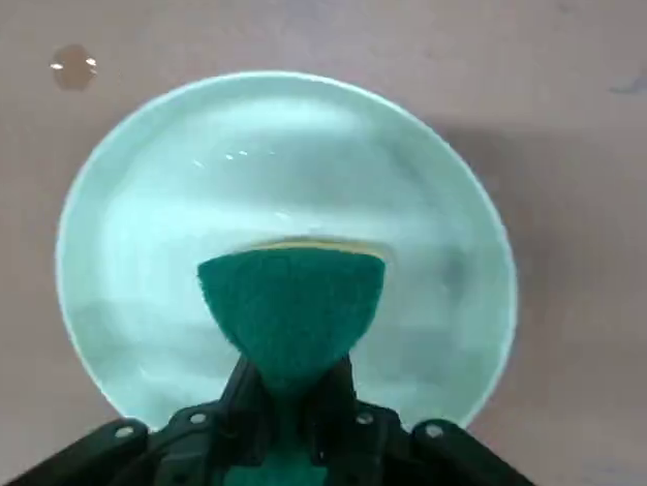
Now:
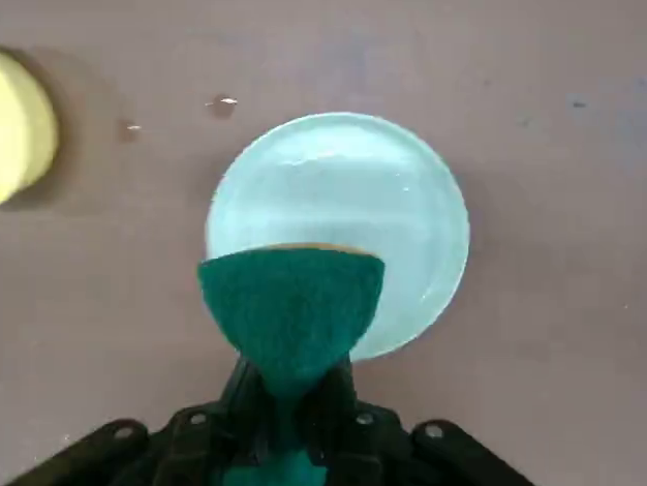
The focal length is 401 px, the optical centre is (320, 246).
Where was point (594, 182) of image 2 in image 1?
out of view
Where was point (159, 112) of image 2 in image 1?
out of view
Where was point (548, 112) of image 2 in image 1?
out of view
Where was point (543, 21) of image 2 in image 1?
out of view
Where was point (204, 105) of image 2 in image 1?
[43, 68]
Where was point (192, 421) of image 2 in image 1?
on the gripper
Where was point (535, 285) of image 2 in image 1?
[629, 375]
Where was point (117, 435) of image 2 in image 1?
on the gripper
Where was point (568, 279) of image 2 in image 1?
out of view
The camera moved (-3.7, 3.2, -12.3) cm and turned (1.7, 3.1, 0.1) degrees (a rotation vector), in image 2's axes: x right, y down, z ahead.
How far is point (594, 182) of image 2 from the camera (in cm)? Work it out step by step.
Same point in image 1: out of view, so can't triangulate
Estimated depth ≈ 27.7 cm
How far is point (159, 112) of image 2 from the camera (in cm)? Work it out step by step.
Same point in image 1: out of view, so can't triangulate
Estimated depth ≈ 27.8 cm
